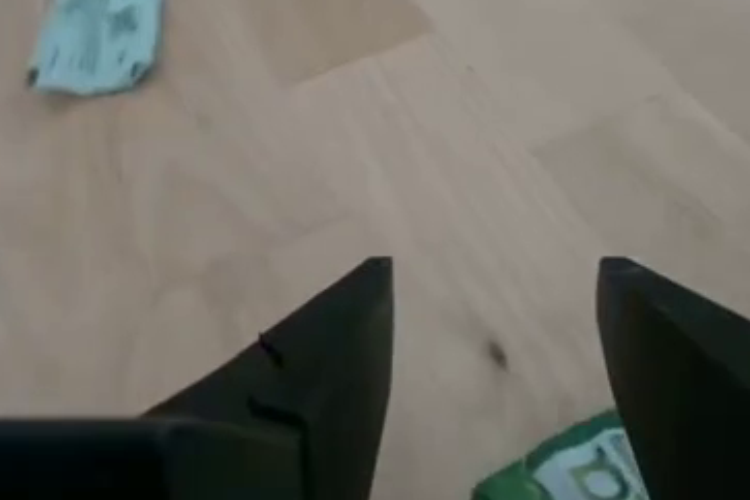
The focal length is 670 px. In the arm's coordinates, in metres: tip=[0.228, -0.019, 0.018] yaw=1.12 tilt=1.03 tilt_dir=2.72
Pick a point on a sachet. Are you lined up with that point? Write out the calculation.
Sachet: at (575, 488)
Spot straight below the gripper: (485, 371)
Gap right in the image: about 0.015 m
Gap up in the image: about -0.024 m
Image right, in the arm's axes = (cos(yaw), sin(yaw)) = (cos(1.12), sin(1.12)) = (0.436, 0.900)
Image up, in the arm's axes = (-sin(yaw), cos(yaw)) = (-0.900, 0.436)
Move = gap right * image right + gap up * image up = 0.015 * (0.436, 0.900) + (-0.024) * (-0.900, 0.436) = (0.028, 0.003) m
New position = tip + move = (0.228, -0.019) + (0.028, 0.003) = (0.256, -0.016) m
Length of the move = sqrt(0.028^2 + 0.003^2) = 0.028 m
Lined up (within 0.02 m)? 0.028 >= 0.02, so no
